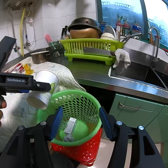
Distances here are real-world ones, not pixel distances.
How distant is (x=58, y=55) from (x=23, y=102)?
2.102 ft

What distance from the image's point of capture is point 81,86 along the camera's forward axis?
1.372ft

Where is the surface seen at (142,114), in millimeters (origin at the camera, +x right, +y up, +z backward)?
(347, -171, -350)

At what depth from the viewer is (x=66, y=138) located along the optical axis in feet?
1.23

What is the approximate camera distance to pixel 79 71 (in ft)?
1.48

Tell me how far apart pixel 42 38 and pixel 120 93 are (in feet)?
2.81

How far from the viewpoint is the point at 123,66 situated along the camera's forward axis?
423 mm

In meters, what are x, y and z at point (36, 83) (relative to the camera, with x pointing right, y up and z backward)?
(-0.088, 0.002, -0.127)

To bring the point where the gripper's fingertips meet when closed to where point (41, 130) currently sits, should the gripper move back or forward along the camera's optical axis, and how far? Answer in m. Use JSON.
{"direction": "back", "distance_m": 0.069}

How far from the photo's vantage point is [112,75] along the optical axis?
15.70 inches

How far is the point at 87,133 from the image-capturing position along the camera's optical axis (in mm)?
420

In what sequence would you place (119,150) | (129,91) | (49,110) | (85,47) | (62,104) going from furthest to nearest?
1. (85,47)
2. (62,104)
3. (49,110)
4. (129,91)
5. (119,150)

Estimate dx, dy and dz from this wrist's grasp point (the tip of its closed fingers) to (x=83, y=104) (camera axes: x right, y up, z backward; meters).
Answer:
(0.000, -0.068, -0.289)

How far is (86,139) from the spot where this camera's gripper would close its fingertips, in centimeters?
14.6

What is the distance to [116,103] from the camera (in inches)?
15.10

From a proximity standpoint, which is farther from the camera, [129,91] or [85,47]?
[85,47]

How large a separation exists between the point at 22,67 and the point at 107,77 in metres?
0.55

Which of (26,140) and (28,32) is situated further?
(28,32)

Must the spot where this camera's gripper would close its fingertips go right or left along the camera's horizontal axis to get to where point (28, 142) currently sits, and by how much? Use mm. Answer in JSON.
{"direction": "left", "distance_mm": 50}

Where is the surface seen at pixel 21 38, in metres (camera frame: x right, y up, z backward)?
(-0.597, 0.461, -0.490)

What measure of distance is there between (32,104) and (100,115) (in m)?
0.15

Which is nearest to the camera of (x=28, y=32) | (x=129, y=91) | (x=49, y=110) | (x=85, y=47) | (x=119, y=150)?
(x=119, y=150)

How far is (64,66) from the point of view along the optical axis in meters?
0.49

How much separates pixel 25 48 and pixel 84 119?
2.893 feet

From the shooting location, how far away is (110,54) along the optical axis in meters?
0.46

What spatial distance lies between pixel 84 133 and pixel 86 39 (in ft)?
1.93

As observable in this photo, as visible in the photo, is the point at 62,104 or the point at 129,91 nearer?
the point at 129,91
